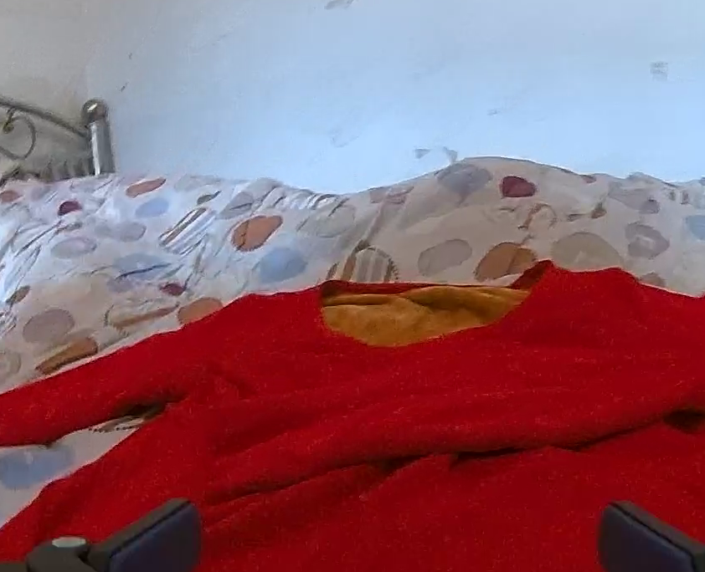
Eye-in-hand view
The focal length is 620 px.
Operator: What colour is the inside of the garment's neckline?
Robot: It is a golden mustard brown.
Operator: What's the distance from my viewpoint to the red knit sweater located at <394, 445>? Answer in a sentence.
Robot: Relative to the camera, the red knit sweater located at <394, 445> sits at a depth of 26 cm.
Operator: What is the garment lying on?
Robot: The patterned bedding
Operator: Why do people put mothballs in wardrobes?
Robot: To keep moths off clothes
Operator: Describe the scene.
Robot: A long-sleeved garment is spread out on a bed with spotted bedding. Behind the bed is a pale wall with a few marks, and part of a metal bed frame shows at the left. Two dark gripper fingers are visible at the bottom edge.
